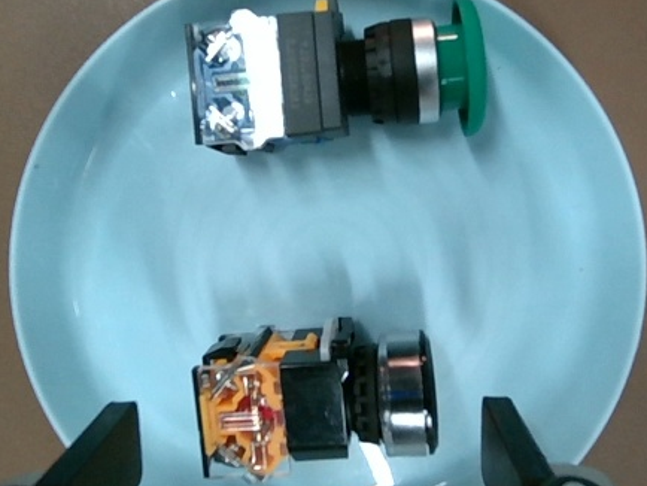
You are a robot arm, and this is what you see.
In the wrist image, what vertical offset does the blue plate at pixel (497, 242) have from the end effector's pointing axis? Use centimetres. -> up: 4.5 cm
Forward gap along the approach axis between gripper tips and the blue plate? Use centimetres. -> approx. 2.1 cm
How far apart sideways are the gripper tips and the blue plate, and in what direction? Use centimetres. -> right: 5.6 cm
